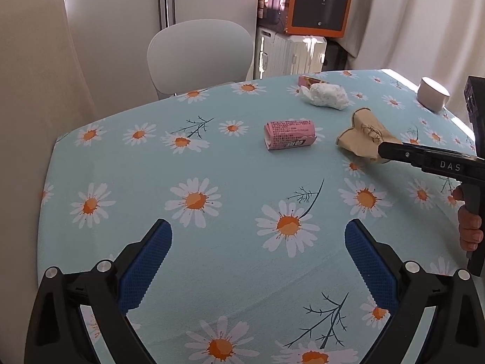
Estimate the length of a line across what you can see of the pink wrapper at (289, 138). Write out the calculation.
Actual size ≈ 3.6 cm
Edge pixels: (288, 120), (291, 148)
Apparent size = √((291 − 288)² + (148 − 120)²) = 28 px
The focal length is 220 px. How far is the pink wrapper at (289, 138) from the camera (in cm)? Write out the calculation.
Distance = focal length × actual size / apparent size = 220 × 3.6 / 28 = 28.3 cm
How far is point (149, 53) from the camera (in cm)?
59.1
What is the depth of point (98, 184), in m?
0.22
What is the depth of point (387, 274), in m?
0.07
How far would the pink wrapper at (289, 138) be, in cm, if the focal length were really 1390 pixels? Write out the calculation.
Distance = focal length × actual size / apparent size = 1390 × 3.6 / 28 = 178.7 cm
